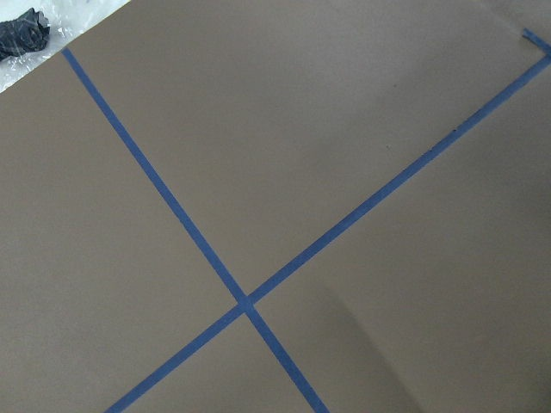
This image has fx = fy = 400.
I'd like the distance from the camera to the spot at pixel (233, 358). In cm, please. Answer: approx. 36.0 centimeters
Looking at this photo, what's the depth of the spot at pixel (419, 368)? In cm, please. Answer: approx. 33.6 centimeters
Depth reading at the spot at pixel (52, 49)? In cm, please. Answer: approx. 62.1 centimeters
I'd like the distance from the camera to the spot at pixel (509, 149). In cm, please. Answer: approx. 38.4 centimeters
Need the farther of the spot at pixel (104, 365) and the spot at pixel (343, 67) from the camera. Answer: the spot at pixel (343, 67)
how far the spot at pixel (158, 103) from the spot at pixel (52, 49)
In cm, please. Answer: approx. 29.7 centimeters
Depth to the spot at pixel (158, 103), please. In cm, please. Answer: approx. 45.8 centimeters
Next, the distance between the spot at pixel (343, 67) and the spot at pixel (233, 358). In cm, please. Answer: approx. 32.0 centimeters
